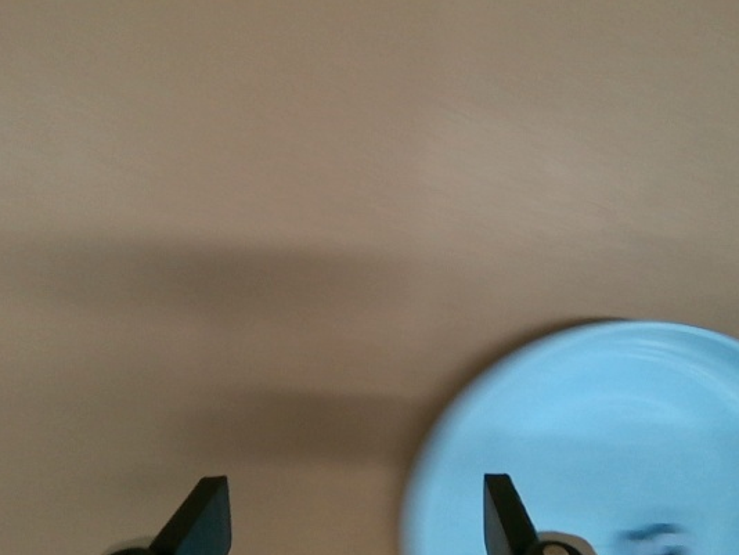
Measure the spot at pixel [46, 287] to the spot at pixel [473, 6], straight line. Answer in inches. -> about 9.3 inches
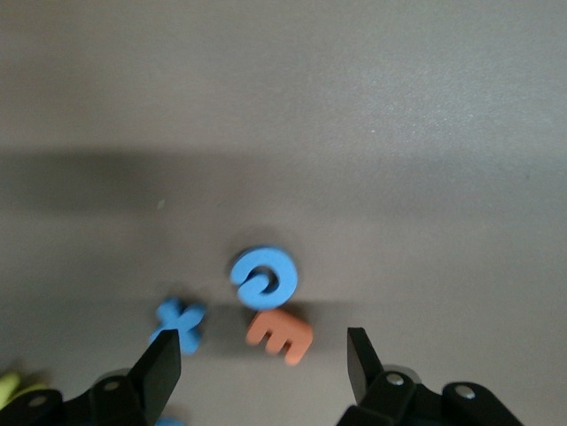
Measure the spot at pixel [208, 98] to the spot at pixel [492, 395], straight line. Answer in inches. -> about 6.1 inches
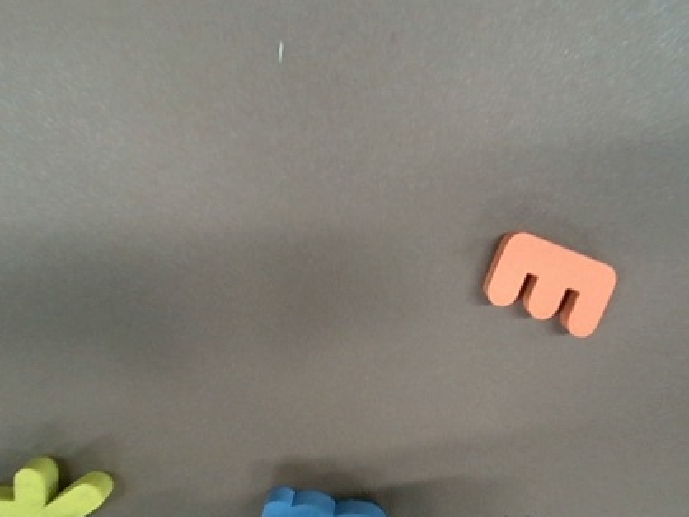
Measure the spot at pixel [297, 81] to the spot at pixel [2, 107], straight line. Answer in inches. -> about 2.9 inches
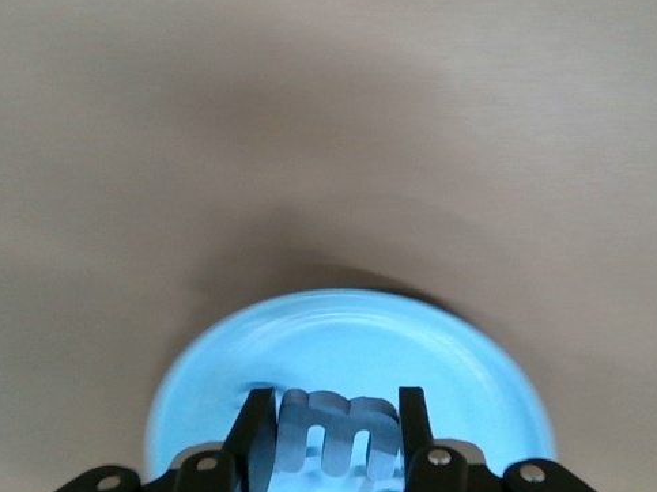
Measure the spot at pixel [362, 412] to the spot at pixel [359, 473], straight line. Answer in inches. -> about 1.3 inches
